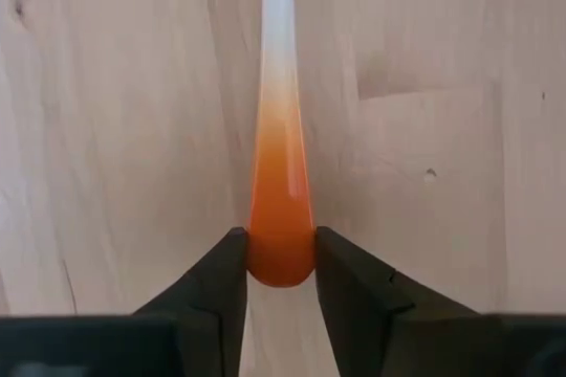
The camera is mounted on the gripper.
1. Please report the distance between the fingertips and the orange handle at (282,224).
~9mm
